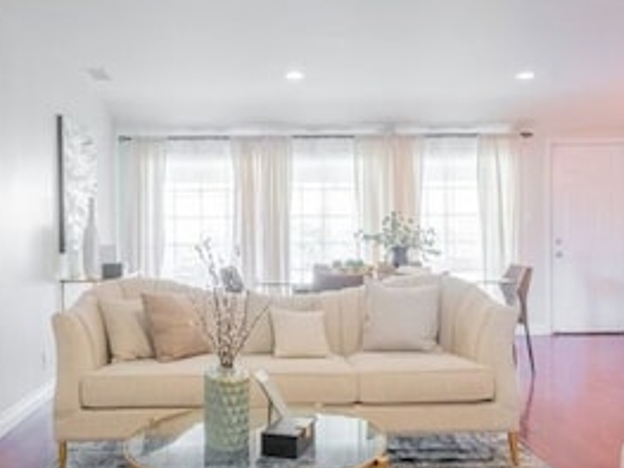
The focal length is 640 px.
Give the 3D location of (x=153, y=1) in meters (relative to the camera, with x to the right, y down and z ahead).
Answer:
(-0.90, -1.30, 3.57)

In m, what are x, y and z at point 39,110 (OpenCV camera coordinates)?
(-1.87, -0.84, 4.30)

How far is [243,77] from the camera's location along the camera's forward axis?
5286mm

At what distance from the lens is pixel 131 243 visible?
22.4ft

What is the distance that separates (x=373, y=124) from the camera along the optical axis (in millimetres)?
6993

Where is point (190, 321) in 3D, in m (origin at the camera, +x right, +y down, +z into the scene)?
(-0.65, 0.46, 3.35)

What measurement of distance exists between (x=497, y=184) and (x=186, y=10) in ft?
14.3

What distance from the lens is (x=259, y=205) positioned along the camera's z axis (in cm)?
690

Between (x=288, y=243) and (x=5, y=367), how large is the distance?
365cm

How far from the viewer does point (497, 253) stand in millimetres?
7032

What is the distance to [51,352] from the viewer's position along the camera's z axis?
14.6 ft

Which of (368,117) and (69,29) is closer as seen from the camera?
(69,29)

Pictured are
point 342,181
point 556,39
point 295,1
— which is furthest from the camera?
point 342,181

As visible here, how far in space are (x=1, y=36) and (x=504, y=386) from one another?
3373 millimetres

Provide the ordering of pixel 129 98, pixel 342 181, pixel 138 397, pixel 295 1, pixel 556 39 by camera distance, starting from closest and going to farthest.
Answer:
pixel 138 397, pixel 295 1, pixel 556 39, pixel 129 98, pixel 342 181

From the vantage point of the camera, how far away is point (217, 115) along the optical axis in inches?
259

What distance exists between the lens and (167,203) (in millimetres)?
6883

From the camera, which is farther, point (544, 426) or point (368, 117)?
point (368, 117)

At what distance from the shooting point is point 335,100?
621 centimetres

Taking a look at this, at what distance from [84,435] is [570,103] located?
214 inches

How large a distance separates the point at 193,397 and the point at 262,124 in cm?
434

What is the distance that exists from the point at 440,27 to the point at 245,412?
2951 mm

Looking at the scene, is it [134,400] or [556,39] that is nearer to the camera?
[134,400]
